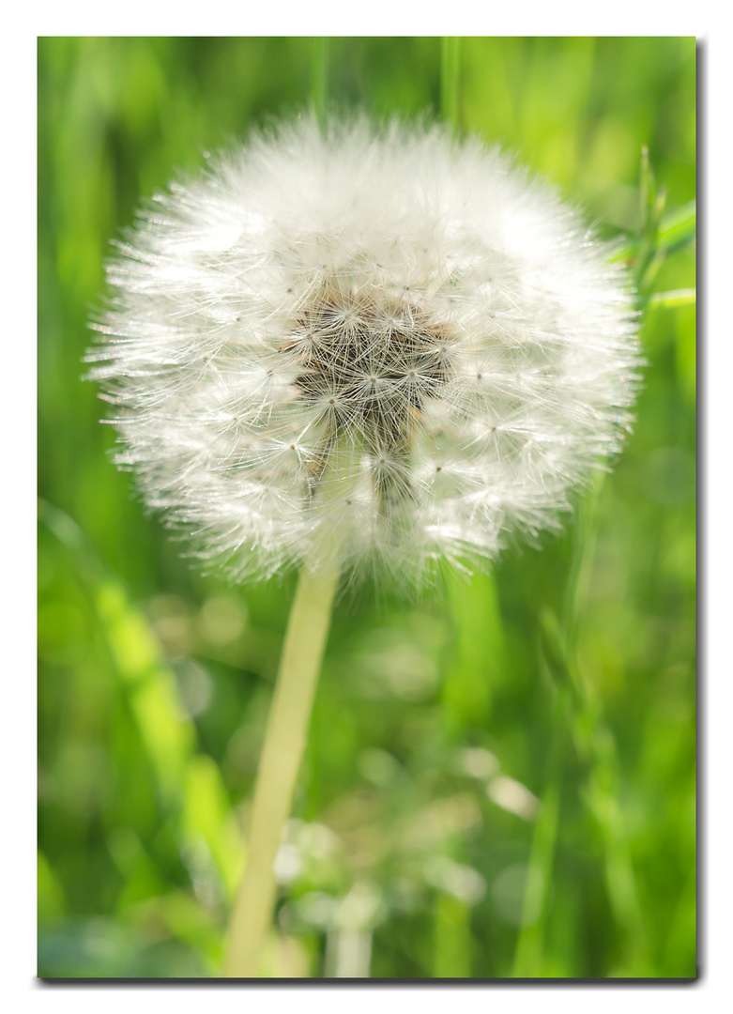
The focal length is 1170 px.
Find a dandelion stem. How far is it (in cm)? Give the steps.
Position in the image: (282, 762)
Opposite edges: (239, 975), (321, 546)
Span in pixels = sqrt((321 - 239)^2 + (975 - 546)^2) = 437 px
Physical span ≈ 3.6 cm
Depth = focal length * physical span / span in pixels = 1170 * 3.6 / 437 = 9.6 cm
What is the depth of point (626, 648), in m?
0.14
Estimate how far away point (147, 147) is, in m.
0.14
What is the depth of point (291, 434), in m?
0.09
